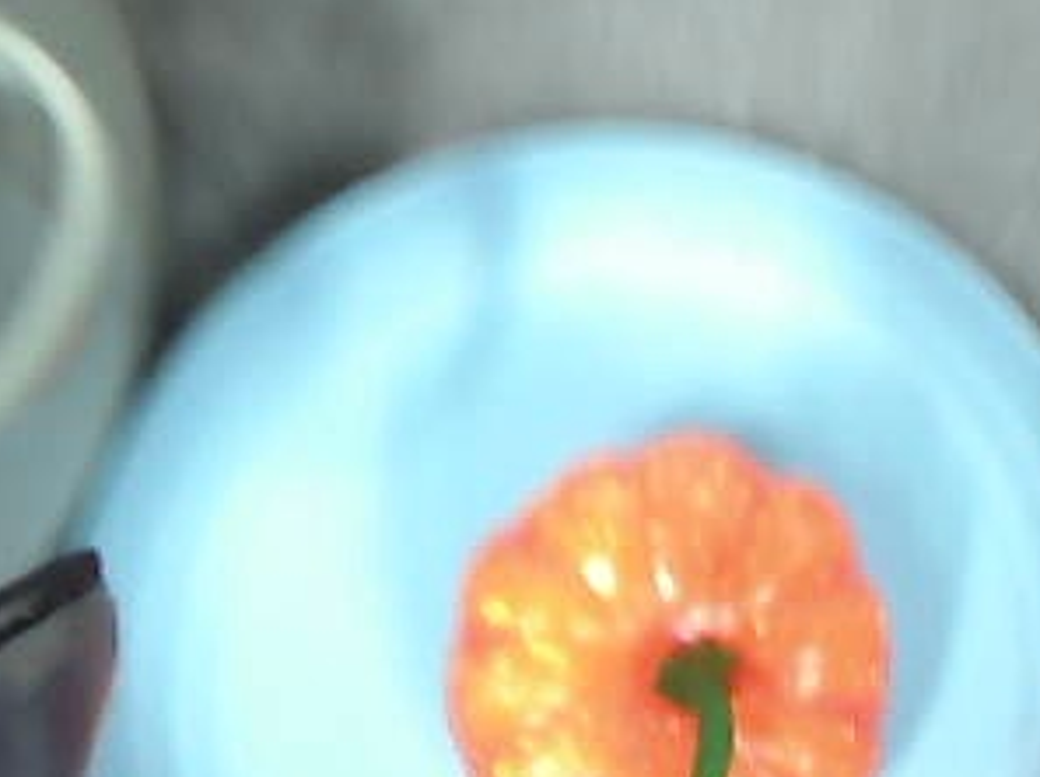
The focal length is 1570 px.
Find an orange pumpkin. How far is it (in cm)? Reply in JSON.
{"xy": [670, 663], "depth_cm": 25.0}
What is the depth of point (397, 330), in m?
0.32
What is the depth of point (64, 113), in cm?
21.5
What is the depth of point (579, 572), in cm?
25.5
